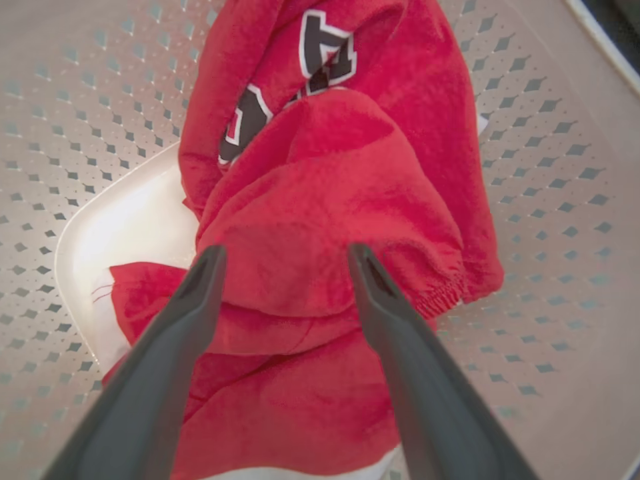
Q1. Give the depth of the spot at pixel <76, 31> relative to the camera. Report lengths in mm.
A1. 110

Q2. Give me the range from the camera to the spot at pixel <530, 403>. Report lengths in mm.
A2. 129

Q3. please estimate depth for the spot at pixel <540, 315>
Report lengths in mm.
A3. 156

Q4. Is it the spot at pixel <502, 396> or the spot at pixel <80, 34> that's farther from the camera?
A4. spot at pixel <502, 396>

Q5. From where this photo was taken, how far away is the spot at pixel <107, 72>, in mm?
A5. 131

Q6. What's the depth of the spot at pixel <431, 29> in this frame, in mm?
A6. 141

